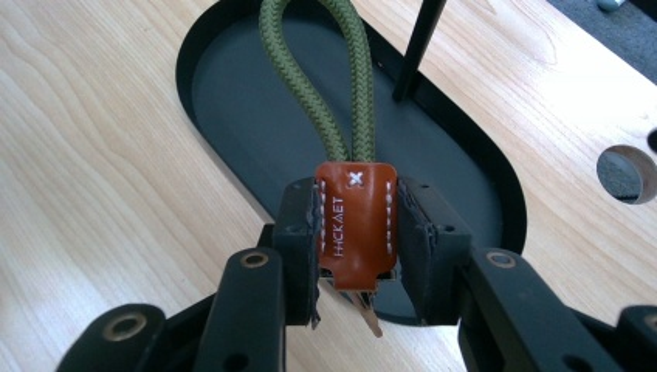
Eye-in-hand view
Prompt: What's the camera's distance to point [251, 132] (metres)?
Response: Roughly 0.274 metres from the viewpoint.

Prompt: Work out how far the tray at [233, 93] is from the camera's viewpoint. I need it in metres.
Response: Close to 0.283 metres.

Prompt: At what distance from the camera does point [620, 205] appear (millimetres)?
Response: Looks like 259 millimetres.

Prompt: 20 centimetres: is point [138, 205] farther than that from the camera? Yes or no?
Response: Yes

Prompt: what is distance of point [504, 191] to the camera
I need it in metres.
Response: It's roughly 0.248 metres from the lens.

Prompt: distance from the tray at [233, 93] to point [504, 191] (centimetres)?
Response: That's roughly 22.8 centimetres.

